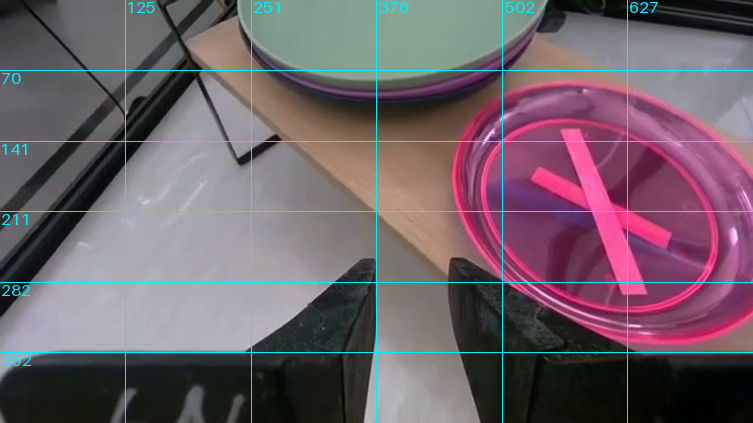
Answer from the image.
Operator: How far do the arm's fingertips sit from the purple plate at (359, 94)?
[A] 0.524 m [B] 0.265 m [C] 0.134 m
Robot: C
